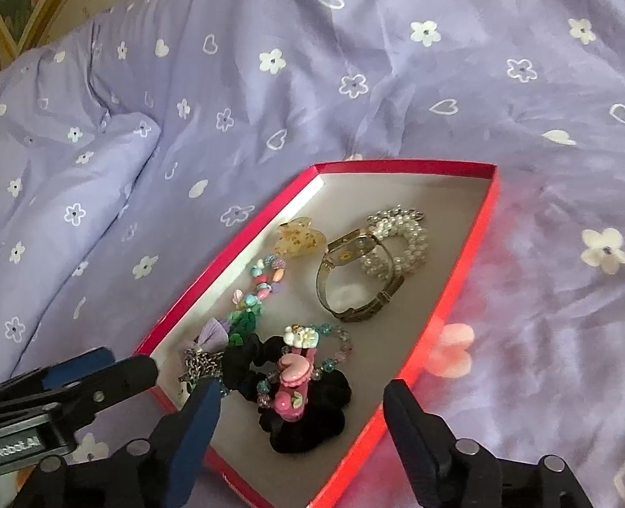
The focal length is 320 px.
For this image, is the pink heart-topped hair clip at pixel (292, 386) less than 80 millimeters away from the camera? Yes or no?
no

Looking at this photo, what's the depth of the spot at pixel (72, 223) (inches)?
I'd say 19.3 inches.

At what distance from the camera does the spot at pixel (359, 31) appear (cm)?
It's about 38.3 centimeters away.

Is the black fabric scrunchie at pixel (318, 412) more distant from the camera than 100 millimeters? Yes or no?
yes

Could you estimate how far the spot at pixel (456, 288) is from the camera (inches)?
Roughly 7.1 inches.

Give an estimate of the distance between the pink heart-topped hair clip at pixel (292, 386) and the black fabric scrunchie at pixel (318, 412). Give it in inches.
roughly 0.8 inches

